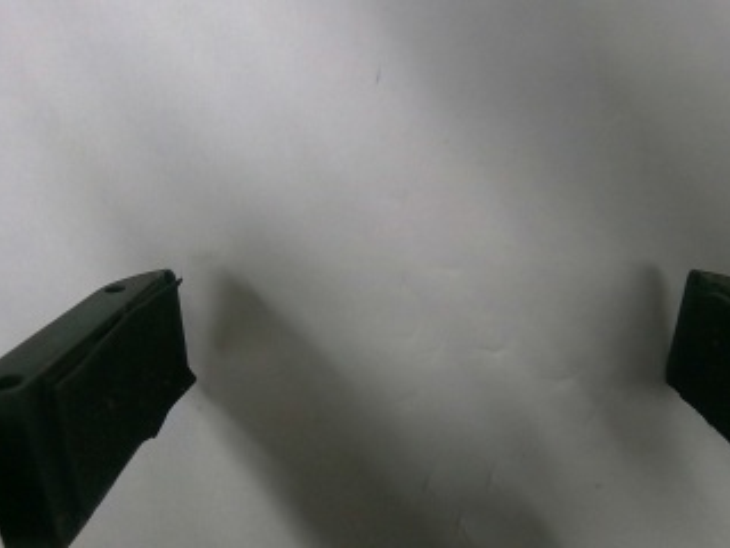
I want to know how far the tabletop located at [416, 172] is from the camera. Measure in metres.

Close to 0.101 metres.

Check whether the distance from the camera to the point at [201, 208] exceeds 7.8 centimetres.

yes

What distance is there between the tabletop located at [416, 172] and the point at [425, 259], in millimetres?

Close to 18 millimetres.

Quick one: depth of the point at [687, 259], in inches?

The depth is 3.8 inches.

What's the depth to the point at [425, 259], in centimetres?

It's about 10.2 centimetres away.

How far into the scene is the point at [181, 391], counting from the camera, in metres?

It's roughly 0.094 metres from the lens.

